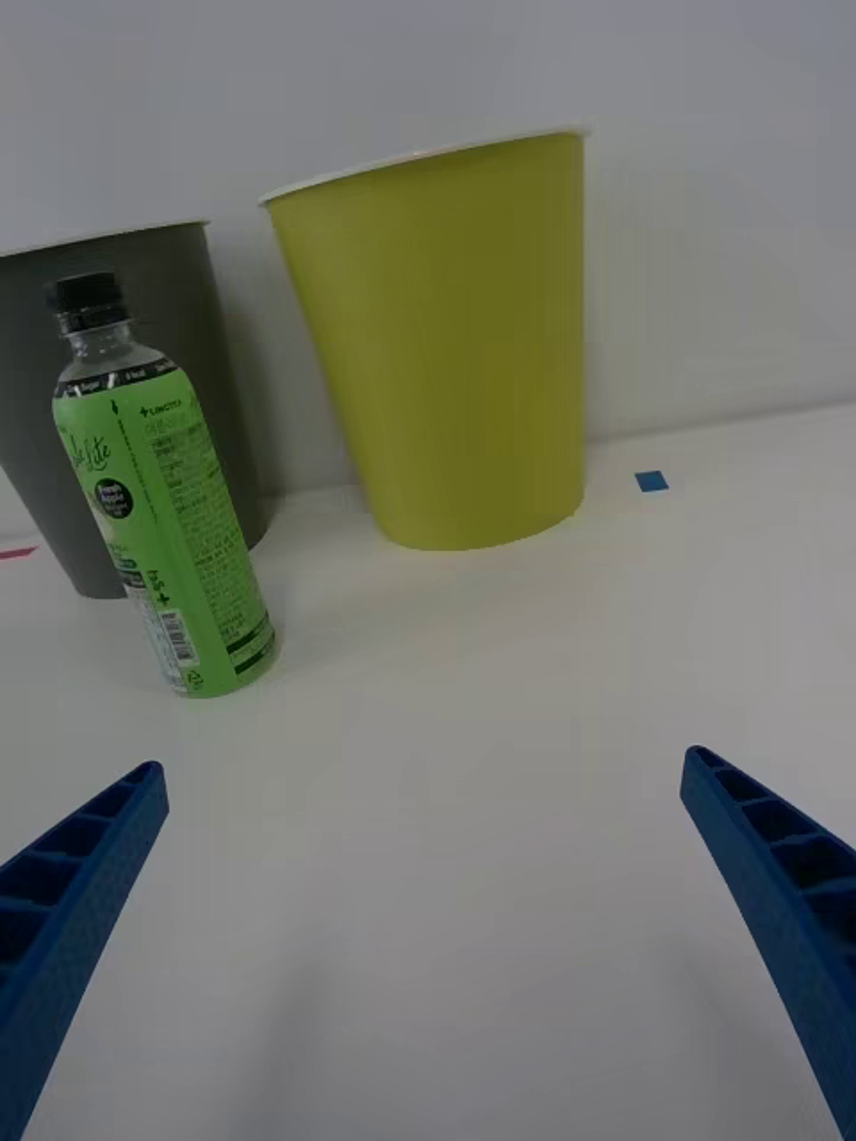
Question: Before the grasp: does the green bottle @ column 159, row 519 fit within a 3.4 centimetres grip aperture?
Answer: no

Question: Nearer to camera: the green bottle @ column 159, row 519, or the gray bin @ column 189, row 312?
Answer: the green bottle

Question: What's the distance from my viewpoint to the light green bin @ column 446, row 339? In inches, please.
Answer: 15.8 inches

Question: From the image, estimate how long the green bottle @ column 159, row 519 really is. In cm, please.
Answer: 20.8 centimetres

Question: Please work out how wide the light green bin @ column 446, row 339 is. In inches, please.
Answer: 6.6 inches

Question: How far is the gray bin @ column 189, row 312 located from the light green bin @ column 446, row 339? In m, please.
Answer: 0.180 metres

